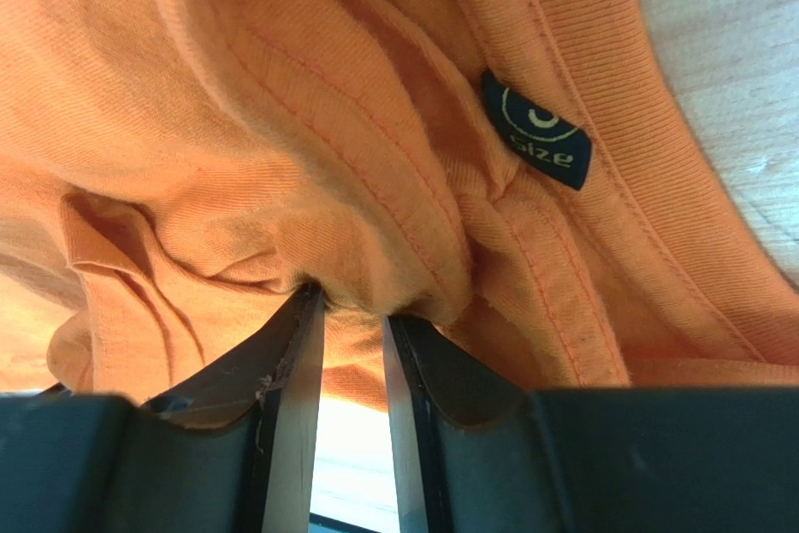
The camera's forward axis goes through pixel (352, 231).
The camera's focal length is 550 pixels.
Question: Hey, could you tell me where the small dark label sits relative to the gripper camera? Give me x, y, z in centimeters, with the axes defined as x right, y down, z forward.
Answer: (3.1, -1.5, 8.9)

